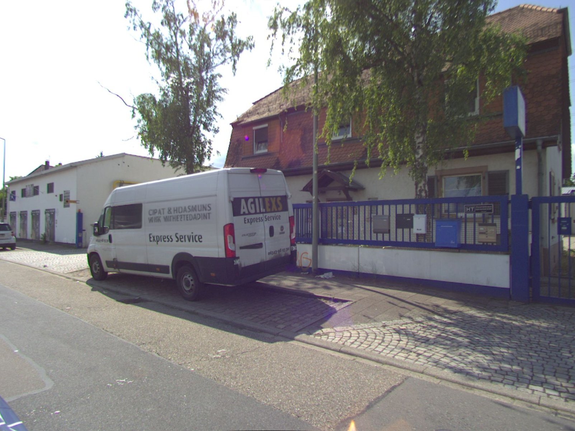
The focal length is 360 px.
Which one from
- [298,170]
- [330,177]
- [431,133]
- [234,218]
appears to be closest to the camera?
[234,218]

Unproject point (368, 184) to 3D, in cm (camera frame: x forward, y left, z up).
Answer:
(1358, -301, 114)

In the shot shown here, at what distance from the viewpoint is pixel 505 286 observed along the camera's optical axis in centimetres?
690

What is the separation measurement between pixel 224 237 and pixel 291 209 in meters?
1.93

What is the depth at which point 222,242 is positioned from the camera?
635cm

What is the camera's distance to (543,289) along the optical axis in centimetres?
675

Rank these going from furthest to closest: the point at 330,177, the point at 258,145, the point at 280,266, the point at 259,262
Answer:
1. the point at 258,145
2. the point at 330,177
3. the point at 280,266
4. the point at 259,262

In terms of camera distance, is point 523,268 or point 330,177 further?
point 330,177

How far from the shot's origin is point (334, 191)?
1371cm

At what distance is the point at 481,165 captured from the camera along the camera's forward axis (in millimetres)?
11239

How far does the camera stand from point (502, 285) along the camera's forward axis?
273 inches

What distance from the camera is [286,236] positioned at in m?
7.63

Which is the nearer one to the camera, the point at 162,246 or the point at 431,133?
the point at 162,246

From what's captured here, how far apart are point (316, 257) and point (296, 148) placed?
7.55m

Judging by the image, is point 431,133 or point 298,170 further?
point 298,170

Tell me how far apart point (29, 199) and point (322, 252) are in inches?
1010

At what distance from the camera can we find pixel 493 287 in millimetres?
7044

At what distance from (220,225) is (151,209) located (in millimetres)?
2213

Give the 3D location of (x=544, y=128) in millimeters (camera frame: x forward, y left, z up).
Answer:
(10030, -6926, 2294)

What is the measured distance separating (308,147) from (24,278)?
434 inches

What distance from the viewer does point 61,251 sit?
19782 millimetres

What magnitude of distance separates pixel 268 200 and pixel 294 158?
864 centimetres

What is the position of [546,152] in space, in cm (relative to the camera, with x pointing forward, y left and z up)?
(1021, -710, 168)
